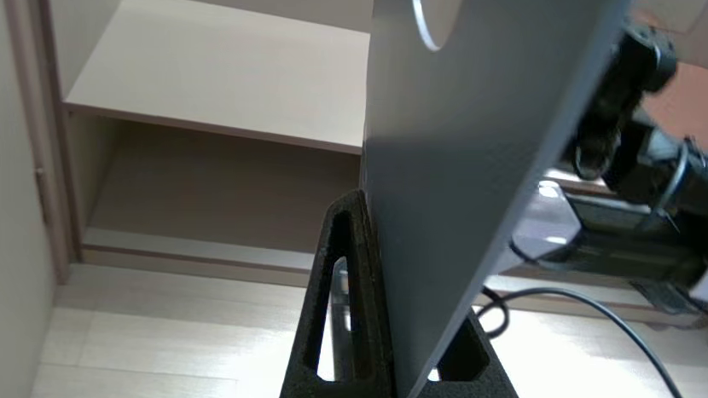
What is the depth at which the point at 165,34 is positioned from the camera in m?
1.030

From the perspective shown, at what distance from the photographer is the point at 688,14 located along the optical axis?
4.365ft

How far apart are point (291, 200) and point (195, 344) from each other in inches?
17.12

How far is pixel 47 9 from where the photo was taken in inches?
28.54

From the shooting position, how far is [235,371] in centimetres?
97.5

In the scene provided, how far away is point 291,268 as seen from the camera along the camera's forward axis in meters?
1.124

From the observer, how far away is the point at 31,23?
70.7cm

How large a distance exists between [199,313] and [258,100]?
416mm

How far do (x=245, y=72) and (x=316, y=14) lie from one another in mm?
265

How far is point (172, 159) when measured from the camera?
1.279 meters

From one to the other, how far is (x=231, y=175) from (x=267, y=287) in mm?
316

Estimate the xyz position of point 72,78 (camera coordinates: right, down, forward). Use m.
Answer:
(-0.439, -0.187, 0.845)

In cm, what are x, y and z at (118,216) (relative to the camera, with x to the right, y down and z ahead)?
(-48.1, 3.5, 110.2)

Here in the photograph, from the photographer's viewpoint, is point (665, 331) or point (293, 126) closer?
point (293, 126)

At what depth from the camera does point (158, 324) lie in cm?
98.9

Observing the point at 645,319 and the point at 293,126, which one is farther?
the point at 645,319
